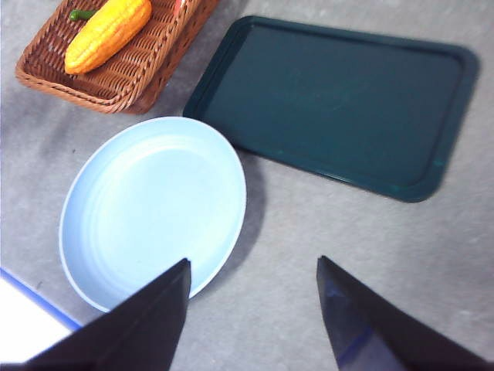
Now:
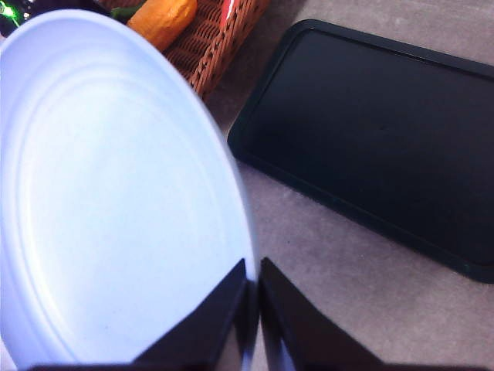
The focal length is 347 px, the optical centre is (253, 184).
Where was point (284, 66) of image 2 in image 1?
[231, 54]
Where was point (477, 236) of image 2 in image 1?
[400, 165]
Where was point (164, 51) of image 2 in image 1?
[120, 50]
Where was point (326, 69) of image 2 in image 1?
[266, 52]
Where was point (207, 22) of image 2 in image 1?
[160, 24]
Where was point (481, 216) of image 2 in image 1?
[402, 149]
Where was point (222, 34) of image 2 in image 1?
[174, 21]
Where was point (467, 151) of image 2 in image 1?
[385, 102]
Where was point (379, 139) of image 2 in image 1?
[315, 101]
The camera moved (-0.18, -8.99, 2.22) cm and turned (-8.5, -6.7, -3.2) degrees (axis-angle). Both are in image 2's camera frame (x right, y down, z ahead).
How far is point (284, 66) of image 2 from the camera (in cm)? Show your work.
In image 1: (231, 54)
Lens distortion: small
Corrected for the turn = (231, 54) rotated by (8.5, 6.7, 3.2) degrees = (281, -9)
Parallax in y = -9 - 66 = -75 px
Pixels from centre = -9 - 184 = -193 px
Depth = (focal length * move down - pixels from centre * move ahead) / parallax = (347 * (-8.99) - (-193) * 2.22) / (-75) = (-3119.53 - (-428.46)) / (-75) = -2691.07 / (-75) = 35.9 cm
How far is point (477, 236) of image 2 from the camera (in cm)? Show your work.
In image 1: (400, 165)
Lens distortion: small
Corrected for the turn = (400, 165) rotated by (8.5, 6.7, 3.2) degrees = (456, 120)
Parallax in y = 120 - 236 = -116 px
Pixels from centre = 120 - 184 = -64 px
Depth = (focal length * move down - pixels from centre * move ahead) / parallax = (347 * (-8.99) - (-64) * 2.22) / (-116) = (-3119.53 - (-142.08)) / (-116) = -2977.45 / (-116) = 25.7 cm
